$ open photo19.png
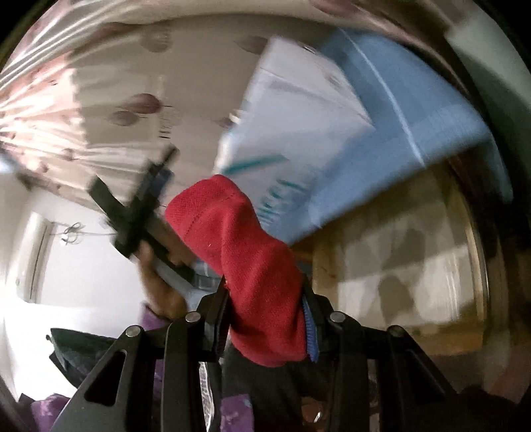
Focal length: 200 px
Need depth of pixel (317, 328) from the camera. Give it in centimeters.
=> about 7.2 cm
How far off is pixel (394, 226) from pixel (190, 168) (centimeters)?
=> about 70.3 cm
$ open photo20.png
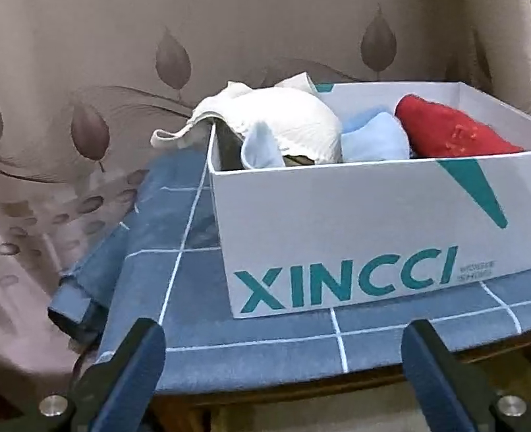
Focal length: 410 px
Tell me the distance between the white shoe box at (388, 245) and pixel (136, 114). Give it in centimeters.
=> about 45.8 cm
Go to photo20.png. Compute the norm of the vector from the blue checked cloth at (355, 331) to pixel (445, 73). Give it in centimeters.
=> about 46.9 cm
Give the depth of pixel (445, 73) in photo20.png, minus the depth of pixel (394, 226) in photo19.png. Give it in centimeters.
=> 19.3 cm
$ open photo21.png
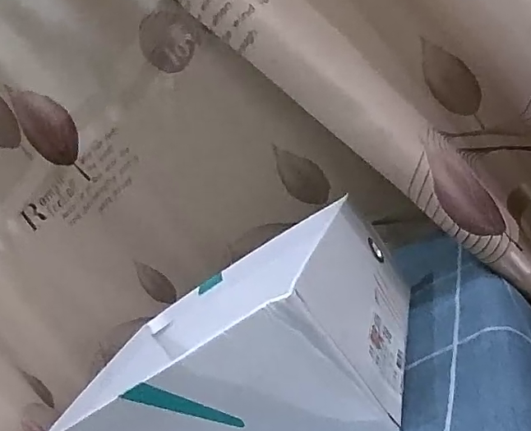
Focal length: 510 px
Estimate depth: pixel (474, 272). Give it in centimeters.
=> about 42.4 cm
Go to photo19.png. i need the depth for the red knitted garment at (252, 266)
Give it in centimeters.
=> about 9.3 cm
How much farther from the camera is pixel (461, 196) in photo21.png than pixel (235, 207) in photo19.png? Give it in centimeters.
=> 29.2 cm
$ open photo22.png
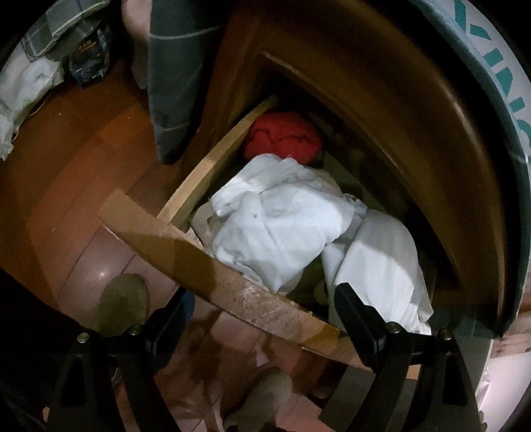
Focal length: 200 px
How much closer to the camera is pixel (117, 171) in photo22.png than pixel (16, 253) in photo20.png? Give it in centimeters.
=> 19.3 cm
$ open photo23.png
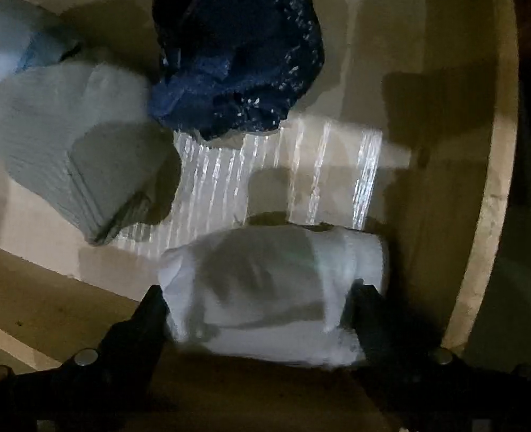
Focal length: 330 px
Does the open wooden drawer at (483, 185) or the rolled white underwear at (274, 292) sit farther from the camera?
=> the rolled white underwear
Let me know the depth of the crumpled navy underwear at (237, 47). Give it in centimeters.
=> about 9.6 cm
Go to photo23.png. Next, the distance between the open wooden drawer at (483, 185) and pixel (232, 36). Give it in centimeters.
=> about 9.2 cm
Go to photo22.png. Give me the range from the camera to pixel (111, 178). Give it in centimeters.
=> about 36.7 cm
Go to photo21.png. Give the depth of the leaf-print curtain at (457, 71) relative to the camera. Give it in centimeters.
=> about 47.8 cm
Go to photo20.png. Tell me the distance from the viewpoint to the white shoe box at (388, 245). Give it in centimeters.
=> about 26.9 cm
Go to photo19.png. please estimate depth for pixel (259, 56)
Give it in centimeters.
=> about 36.8 cm
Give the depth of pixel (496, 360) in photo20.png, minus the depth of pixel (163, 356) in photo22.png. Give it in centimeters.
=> 38.3 cm
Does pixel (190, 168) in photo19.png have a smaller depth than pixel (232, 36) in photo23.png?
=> no
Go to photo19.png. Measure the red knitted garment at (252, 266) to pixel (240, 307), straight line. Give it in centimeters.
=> about 2.0 cm
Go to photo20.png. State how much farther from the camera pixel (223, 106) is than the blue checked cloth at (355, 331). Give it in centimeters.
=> about 7.2 cm
